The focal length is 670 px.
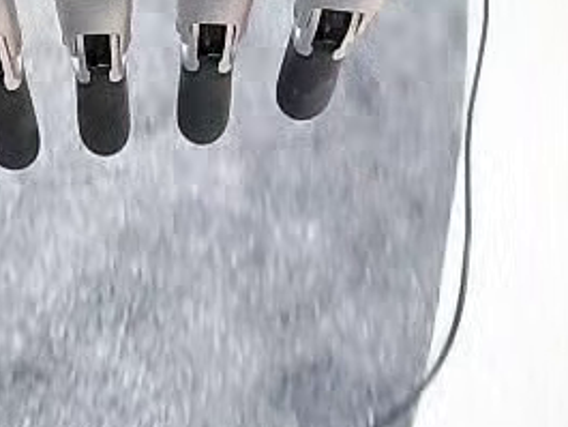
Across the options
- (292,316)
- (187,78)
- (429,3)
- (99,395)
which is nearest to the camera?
(187,78)

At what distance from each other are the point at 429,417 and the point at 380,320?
102mm

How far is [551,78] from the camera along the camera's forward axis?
0.927 m

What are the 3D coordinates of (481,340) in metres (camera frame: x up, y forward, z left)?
(-0.132, 0.737, -0.196)

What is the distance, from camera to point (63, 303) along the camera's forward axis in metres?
0.541

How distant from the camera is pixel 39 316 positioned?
0.527m

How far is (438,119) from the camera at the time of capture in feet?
2.683

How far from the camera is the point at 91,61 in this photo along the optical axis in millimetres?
157

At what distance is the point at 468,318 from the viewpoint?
73.8 centimetres

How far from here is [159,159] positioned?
2.080 feet

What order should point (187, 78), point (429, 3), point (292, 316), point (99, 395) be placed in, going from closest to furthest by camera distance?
1. point (187, 78)
2. point (99, 395)
3. point (292, 316)
4. point (429, 3)

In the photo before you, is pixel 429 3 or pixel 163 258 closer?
pixel 163 258

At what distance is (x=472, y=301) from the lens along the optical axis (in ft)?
2.456

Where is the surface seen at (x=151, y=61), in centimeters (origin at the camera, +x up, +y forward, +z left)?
(14.8, 66.7, 13.0)

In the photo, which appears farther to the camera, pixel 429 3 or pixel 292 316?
pixel 429 3

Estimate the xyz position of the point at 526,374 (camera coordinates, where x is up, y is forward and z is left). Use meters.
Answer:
(-0.169, 0.748, -0.243)

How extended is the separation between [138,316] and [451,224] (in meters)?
0.366

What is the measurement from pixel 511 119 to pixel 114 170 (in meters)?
0.487

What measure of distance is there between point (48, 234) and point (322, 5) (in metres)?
0.456

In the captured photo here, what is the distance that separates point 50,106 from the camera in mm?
598

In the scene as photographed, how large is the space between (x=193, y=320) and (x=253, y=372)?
0.072 m

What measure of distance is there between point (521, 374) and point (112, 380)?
432 millimetres
